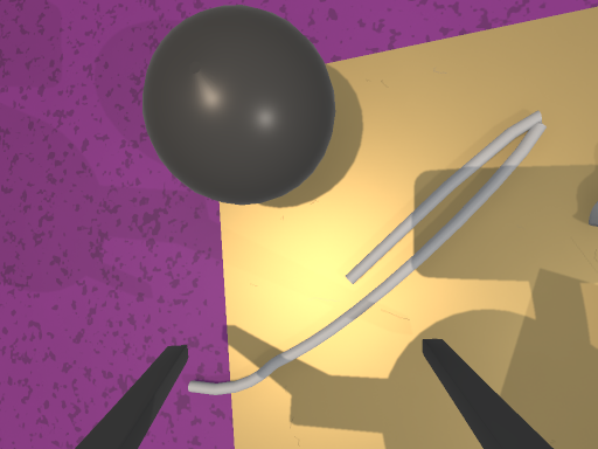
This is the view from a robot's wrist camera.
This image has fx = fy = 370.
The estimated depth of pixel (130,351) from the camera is 6.7 inches.
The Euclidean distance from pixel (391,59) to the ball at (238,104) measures 3.2 inches.
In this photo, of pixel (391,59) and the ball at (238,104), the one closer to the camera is the ball at (238,104).
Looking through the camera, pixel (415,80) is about 5.8 inches away.
